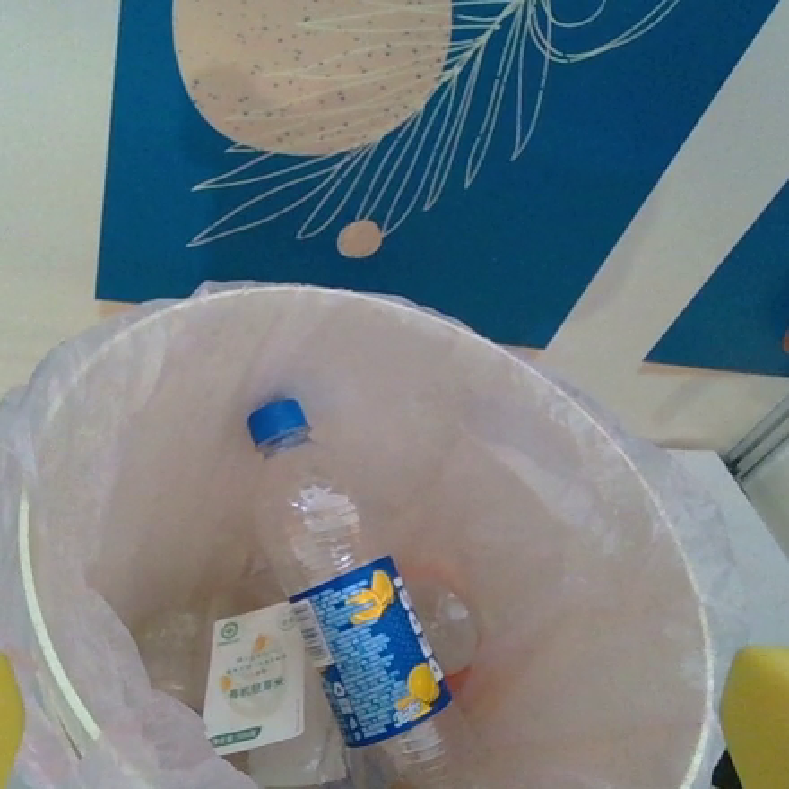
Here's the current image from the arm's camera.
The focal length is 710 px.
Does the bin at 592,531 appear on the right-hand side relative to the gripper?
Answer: Yes.
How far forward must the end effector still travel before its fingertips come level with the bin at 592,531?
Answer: 21.0 cm.
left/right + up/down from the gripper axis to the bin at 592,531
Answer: Right by 10.7 cm / down by 12.0 cm.
